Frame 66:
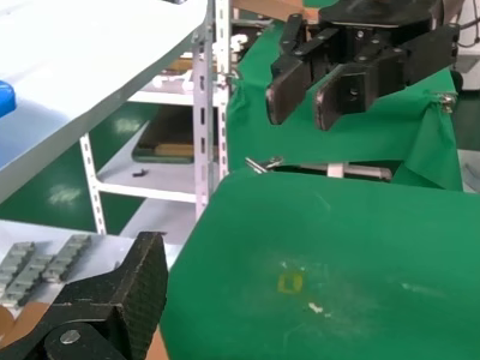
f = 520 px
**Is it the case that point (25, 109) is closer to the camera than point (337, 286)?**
Yes

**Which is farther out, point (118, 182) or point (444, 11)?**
Point (118, 182)

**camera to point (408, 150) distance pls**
52.8 inches

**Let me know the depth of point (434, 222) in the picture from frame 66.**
30.6 inches

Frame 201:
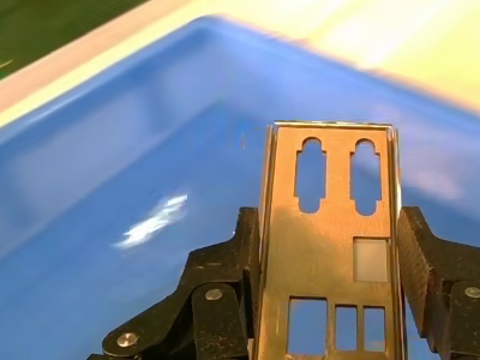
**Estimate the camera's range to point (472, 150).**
12.1 inches

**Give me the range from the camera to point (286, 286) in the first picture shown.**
26.1 inches

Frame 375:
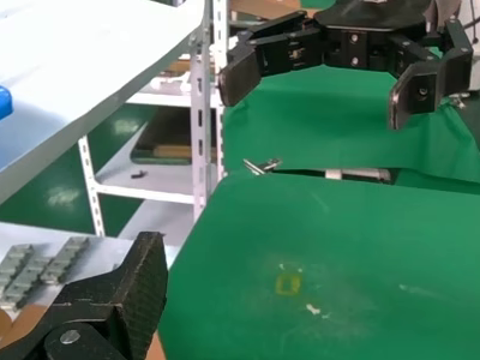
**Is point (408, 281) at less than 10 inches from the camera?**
No

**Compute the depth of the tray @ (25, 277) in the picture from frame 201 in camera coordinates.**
12.7 inches

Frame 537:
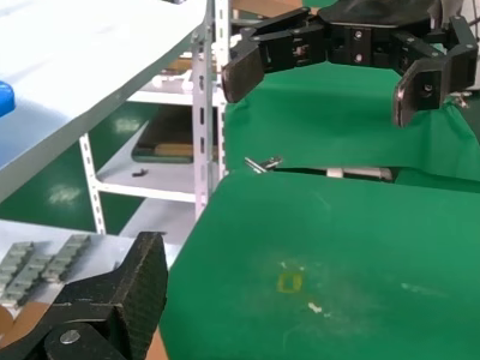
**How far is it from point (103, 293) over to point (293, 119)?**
51.3 inches

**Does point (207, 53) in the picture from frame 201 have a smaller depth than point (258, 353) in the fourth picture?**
Yes

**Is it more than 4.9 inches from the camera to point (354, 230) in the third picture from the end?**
Yes

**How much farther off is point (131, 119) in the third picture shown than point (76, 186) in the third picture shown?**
22.7 inches

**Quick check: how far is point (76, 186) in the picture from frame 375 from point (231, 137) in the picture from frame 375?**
46.9 inches

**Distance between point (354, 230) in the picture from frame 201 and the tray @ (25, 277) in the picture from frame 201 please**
9.2 inches

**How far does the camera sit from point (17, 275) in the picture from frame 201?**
12.7 inches

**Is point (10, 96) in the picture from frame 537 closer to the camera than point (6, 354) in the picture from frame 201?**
No

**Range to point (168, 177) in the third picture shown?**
71.3 inches

